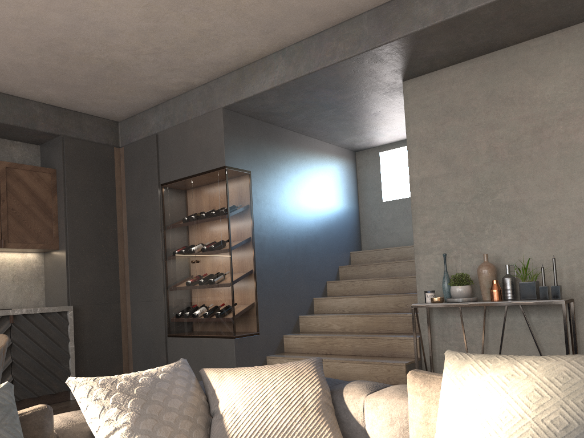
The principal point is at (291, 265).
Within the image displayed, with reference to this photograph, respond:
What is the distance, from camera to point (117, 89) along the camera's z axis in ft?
16.3

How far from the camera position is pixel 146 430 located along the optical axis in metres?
1.65

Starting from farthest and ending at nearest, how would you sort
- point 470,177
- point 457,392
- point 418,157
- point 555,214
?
point 418,157, point 470,177, point 555,214, point 457,392

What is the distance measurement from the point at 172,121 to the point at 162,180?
63 centimetres

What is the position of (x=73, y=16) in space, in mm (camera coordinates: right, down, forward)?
(-1584, -1803, 3648)

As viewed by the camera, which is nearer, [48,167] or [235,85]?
[235,85]

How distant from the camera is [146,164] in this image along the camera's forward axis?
550 centimetres

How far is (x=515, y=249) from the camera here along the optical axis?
12.6 feet

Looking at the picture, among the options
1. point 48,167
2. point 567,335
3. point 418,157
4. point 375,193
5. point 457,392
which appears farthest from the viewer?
point 375,193

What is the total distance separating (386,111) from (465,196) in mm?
1550

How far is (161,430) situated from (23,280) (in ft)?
14.6

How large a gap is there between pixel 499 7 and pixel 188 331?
12.6ft

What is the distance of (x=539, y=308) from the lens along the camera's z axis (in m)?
3.73

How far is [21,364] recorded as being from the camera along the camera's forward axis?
187 inches

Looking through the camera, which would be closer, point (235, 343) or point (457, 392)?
point (457, 392)

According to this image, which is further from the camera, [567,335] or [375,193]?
[375,193]

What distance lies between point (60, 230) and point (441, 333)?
3984 millimetres

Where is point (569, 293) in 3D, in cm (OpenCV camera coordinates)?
(199, 21, 361)

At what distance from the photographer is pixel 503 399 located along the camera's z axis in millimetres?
1367

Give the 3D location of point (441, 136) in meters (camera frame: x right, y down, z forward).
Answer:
(1.25, -1.07, 4.21)

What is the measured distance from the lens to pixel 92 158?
5.55 meters

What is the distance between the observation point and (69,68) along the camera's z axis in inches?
176

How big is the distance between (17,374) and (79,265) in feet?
4.04
